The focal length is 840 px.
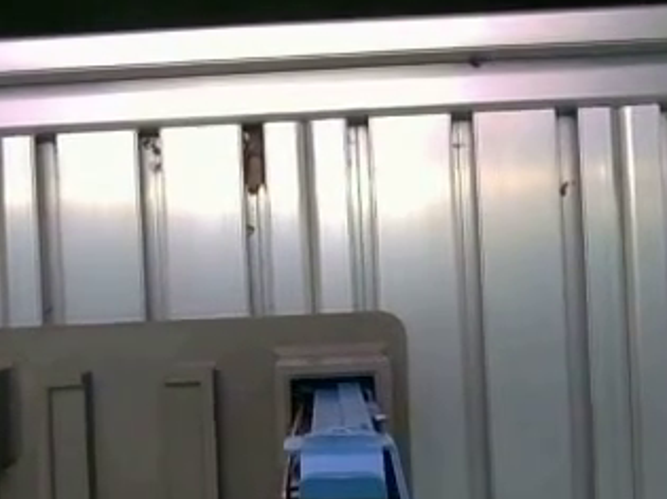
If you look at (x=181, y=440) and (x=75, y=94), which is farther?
(x=75, y=94)

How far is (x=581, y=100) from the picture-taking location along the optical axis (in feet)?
1.062

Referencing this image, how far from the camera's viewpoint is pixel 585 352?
321 mm

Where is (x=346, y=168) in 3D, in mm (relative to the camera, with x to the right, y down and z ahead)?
(5, -31, 323)

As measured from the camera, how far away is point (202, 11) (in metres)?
1.153

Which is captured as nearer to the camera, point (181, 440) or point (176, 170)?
point (181, 440)

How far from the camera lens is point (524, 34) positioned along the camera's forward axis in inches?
12.69

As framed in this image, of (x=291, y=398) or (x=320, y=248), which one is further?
(x=320, y=248)

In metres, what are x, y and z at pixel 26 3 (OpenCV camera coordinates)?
(-0.423, -0.339, 1.153)

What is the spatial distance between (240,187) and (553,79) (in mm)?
126

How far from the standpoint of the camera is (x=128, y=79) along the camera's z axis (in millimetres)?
323

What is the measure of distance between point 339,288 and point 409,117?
0.232 feet

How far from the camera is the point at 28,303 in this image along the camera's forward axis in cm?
31.7

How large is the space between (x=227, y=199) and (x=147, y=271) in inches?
1.63

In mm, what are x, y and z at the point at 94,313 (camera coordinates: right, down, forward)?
(-91, 25, 318)

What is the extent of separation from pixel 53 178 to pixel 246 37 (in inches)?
3.63

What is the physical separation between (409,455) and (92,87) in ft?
0.608

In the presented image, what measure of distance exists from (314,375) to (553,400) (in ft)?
0.325

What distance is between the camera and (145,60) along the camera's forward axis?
0.320 m

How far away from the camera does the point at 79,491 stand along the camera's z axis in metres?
0.298

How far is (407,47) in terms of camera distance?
32.1 cm
